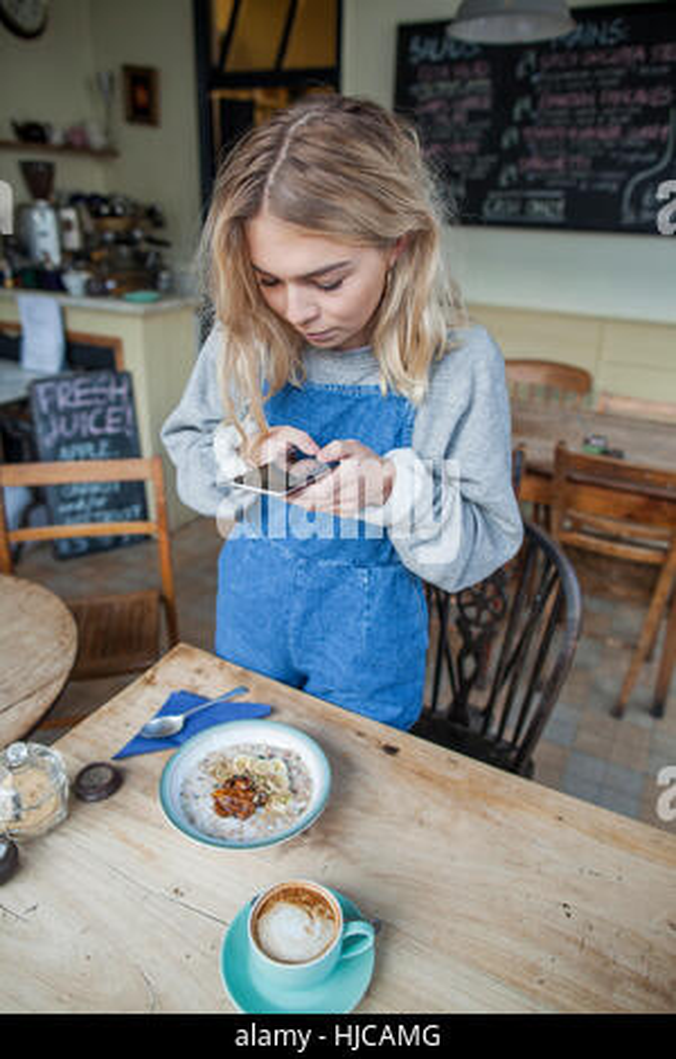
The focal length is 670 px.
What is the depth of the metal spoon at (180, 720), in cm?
99.5
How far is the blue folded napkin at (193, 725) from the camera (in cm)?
102.3
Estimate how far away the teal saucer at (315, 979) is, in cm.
66.8
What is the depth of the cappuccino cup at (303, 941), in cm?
66.7
